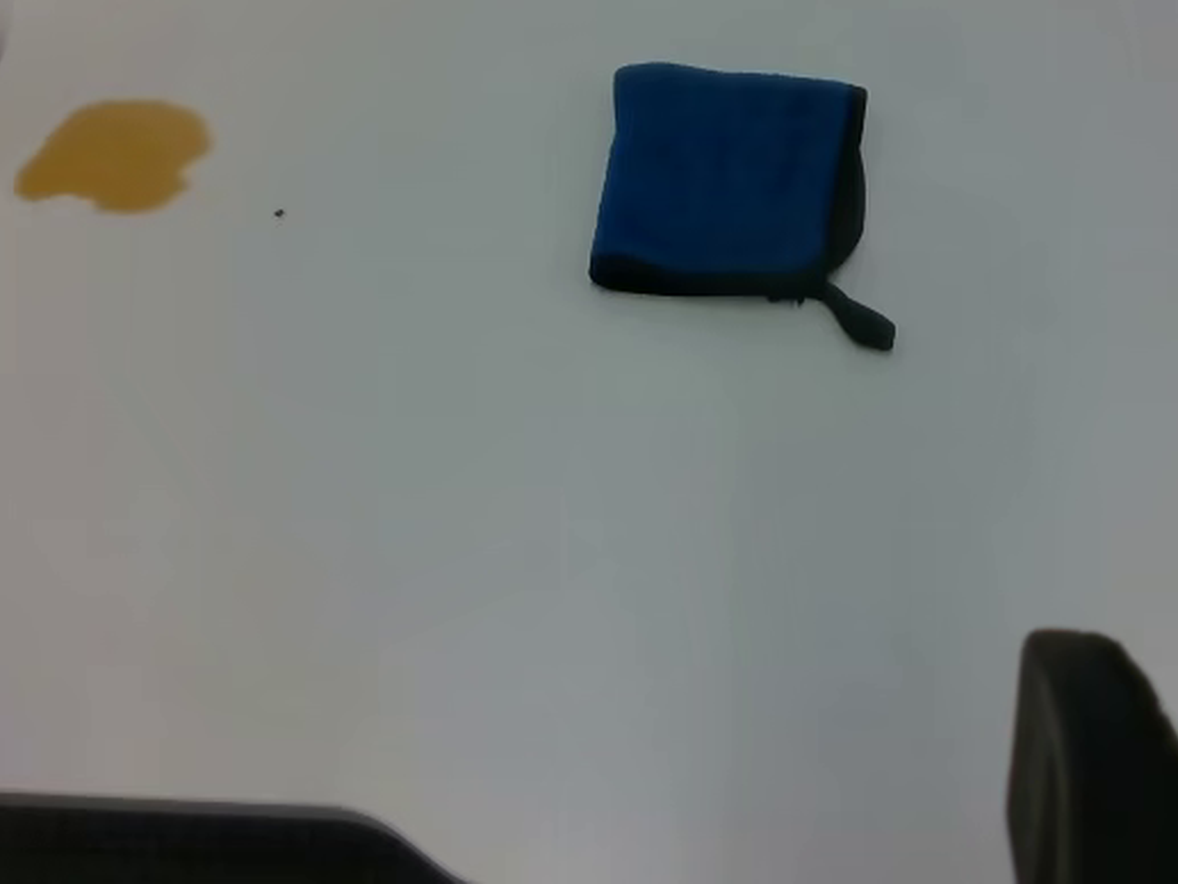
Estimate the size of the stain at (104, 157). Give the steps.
Physical size ≈ 7.1 cm
Opposite edges: (35, 157), (203, 157)
Size in the image = 203 − 35 = 168 px
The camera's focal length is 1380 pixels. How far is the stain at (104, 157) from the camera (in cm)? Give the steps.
Distance from the camera = focal length × physical size ÷ size in the image = 1380 × 7.1 ÷ 168 = 58.3 cm
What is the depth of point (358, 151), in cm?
60.3
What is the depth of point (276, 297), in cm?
56.3
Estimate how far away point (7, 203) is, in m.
0.588
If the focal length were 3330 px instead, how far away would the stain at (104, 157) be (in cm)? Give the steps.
Distance from the camera = focal length × physical size ÷ size in the image = 3330 × 7.1 ÷ 168 = 140.7 cm
